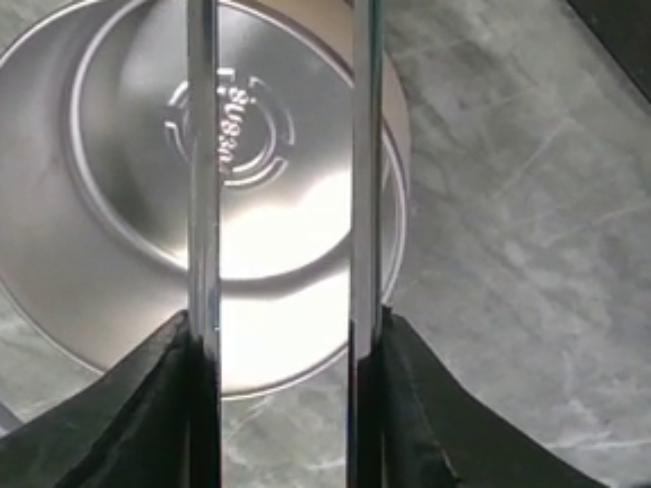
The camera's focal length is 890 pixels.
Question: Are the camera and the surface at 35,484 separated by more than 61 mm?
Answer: yep

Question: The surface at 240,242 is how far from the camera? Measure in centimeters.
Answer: 29.1 cm

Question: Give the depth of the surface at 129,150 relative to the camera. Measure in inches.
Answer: 11.1 in

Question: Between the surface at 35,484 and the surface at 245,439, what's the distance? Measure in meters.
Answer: 0.267 m

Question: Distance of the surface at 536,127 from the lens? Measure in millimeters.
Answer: 270 mm

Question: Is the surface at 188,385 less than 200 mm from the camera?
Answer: yep

